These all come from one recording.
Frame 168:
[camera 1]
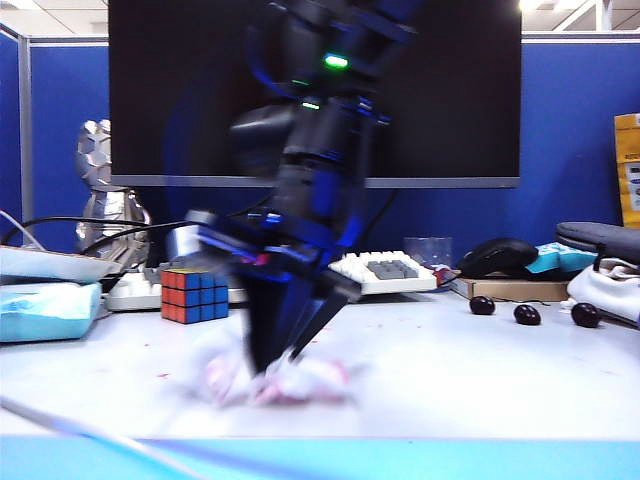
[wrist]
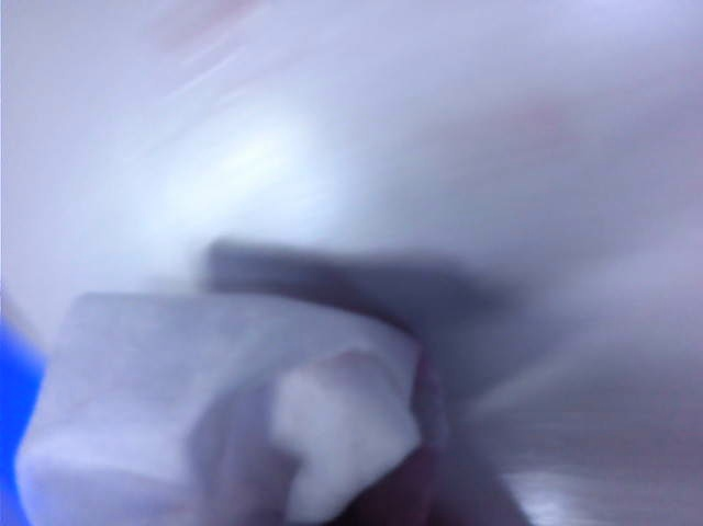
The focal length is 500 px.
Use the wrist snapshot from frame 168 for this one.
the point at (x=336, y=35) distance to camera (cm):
7.9
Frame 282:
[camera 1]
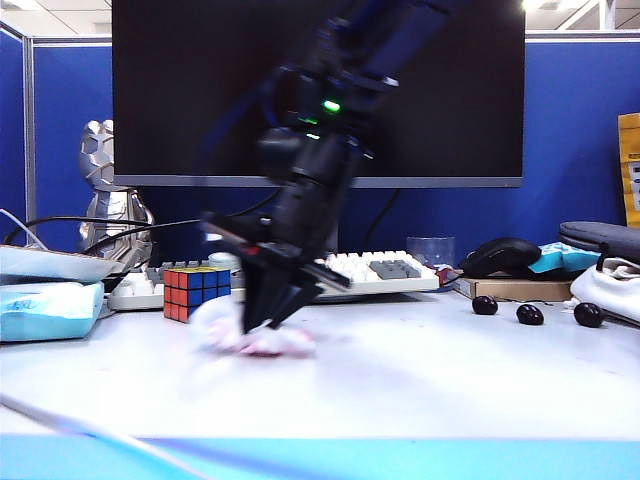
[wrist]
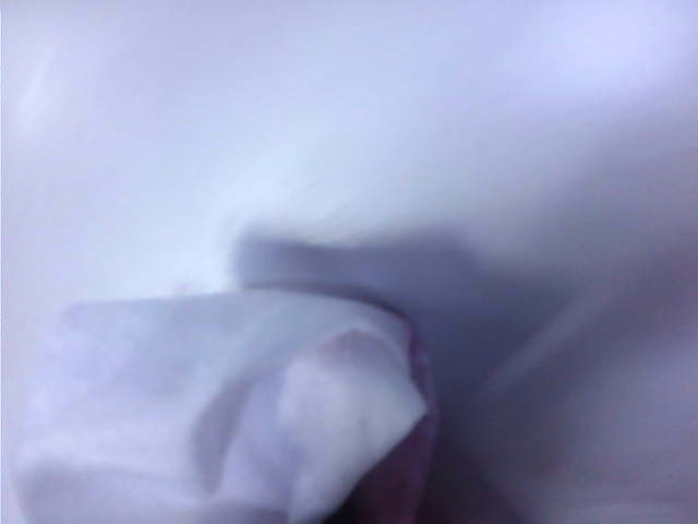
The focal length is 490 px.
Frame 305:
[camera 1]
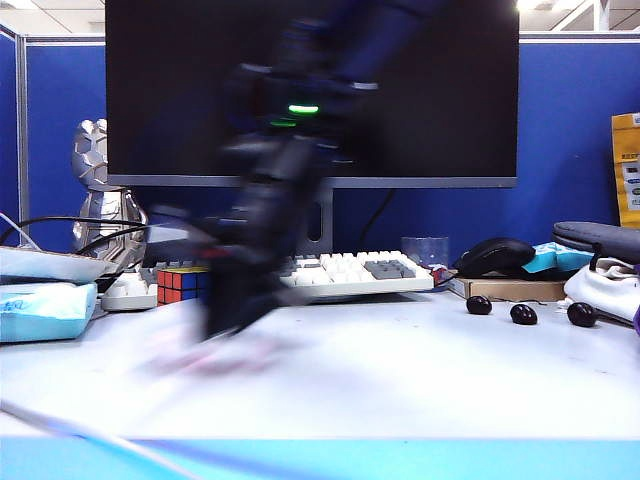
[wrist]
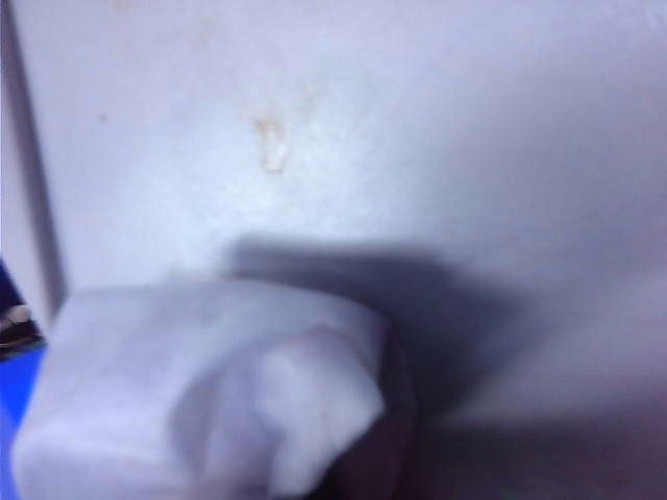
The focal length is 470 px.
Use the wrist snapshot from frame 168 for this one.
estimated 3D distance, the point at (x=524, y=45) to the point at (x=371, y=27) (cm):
2.3
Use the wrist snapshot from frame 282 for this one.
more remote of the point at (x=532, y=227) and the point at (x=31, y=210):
point at (x=31, y=210)
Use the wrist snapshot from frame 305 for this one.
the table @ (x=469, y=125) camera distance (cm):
7.0
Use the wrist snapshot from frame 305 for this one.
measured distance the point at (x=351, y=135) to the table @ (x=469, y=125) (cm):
2.0
